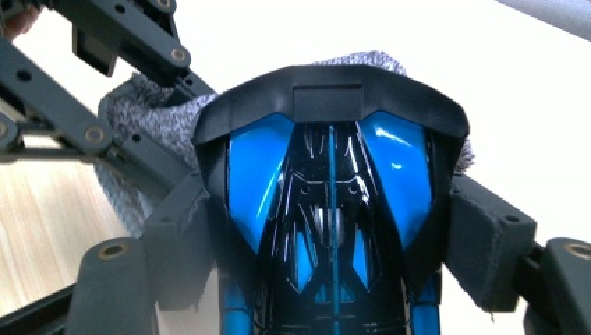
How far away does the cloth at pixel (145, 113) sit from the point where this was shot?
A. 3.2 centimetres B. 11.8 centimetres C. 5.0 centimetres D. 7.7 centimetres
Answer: B.
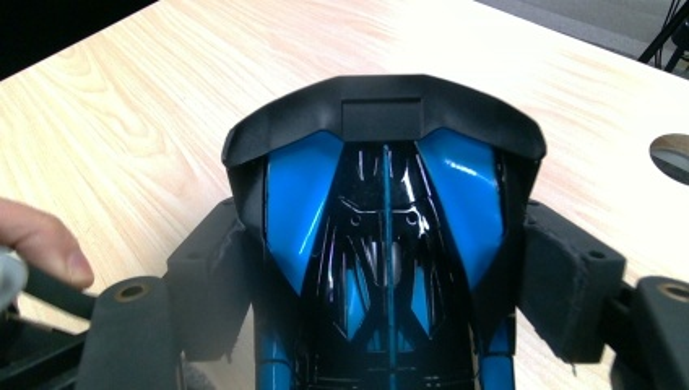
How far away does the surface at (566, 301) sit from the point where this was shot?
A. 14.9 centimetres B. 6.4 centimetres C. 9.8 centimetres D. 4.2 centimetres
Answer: B.
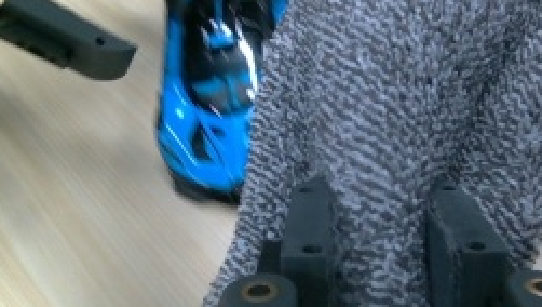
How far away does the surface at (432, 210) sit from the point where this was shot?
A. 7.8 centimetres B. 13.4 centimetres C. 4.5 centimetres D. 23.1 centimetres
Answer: A.
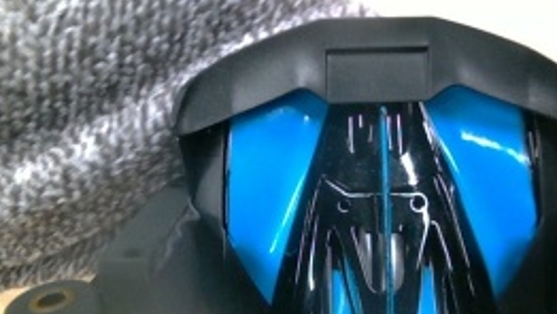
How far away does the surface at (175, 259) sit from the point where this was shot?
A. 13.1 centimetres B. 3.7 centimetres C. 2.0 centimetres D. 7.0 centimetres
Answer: D.
